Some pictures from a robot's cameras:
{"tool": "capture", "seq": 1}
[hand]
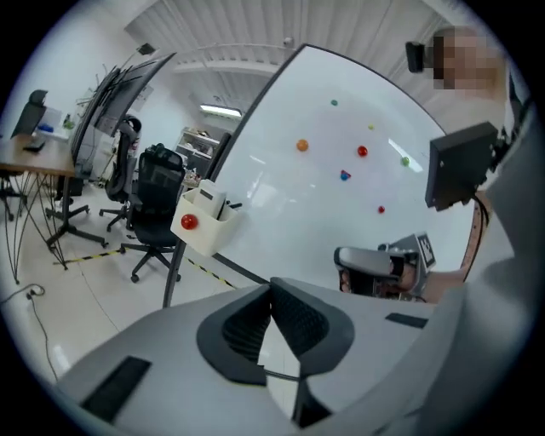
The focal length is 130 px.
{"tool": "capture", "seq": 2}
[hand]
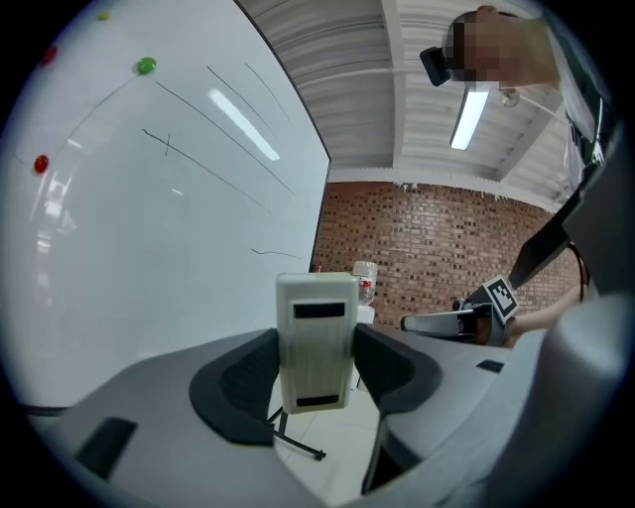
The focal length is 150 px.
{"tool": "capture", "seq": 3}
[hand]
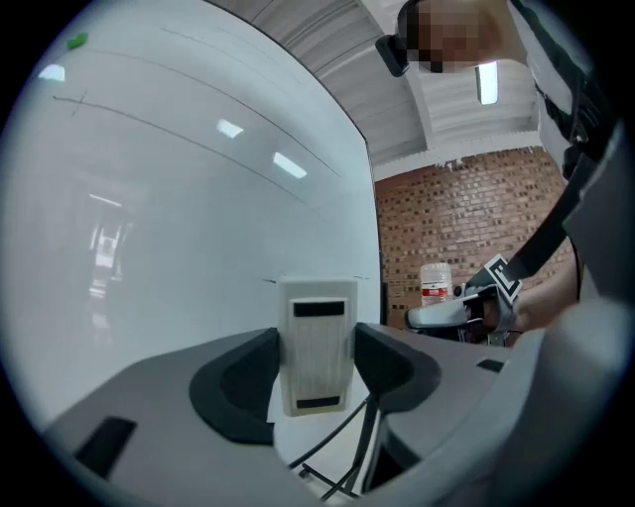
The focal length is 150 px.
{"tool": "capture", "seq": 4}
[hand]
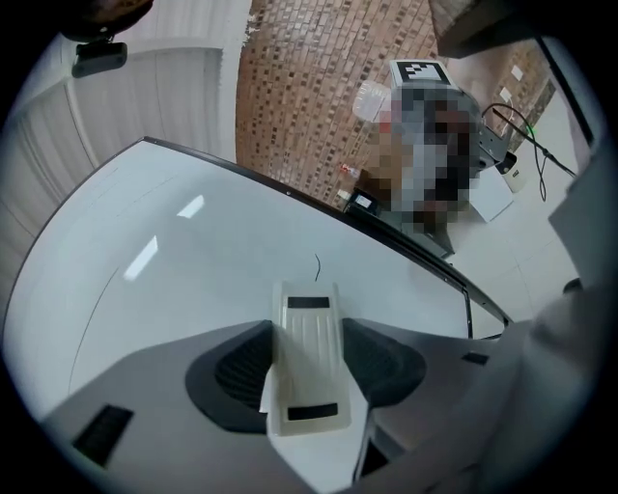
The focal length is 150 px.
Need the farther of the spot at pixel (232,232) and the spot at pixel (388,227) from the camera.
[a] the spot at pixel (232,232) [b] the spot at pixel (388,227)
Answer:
b
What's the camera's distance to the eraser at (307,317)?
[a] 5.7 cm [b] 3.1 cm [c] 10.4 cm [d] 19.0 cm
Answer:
c
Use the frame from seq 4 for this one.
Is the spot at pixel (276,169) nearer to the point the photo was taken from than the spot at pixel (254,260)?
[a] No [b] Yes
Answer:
a
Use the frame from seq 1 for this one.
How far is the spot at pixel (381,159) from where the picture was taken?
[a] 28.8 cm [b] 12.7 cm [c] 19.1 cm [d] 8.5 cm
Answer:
a
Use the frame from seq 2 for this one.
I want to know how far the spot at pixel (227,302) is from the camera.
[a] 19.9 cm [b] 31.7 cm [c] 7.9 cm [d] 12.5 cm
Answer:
b
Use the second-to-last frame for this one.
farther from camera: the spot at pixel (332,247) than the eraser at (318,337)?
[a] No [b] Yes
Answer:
b
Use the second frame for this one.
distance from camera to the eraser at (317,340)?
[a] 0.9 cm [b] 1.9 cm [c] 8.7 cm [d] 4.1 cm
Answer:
c
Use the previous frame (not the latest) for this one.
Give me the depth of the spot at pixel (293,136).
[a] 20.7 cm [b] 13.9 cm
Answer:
a
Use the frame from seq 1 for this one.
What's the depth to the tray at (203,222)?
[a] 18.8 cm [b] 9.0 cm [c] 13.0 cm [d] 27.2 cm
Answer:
d
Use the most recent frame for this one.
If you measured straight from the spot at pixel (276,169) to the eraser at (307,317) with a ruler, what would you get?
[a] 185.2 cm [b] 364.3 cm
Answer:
a
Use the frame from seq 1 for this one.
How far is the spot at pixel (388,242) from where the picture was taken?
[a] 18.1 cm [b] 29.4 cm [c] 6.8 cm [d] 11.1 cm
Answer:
b
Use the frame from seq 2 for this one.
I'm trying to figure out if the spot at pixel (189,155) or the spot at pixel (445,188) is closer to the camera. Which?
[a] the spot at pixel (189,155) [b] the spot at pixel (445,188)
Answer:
a
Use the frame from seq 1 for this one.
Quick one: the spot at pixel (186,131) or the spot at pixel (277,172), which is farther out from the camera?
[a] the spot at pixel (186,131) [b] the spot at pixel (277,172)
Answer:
a
